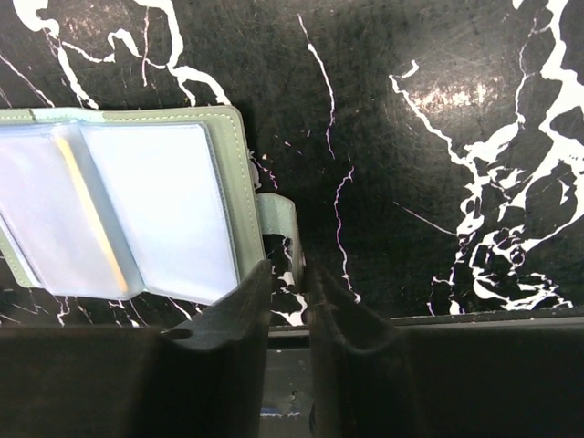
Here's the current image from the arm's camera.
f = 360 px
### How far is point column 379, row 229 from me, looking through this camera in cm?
16

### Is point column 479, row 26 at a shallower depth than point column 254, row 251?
yep

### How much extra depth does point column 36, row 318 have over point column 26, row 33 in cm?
10

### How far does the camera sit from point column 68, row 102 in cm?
16

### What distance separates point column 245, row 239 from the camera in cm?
16

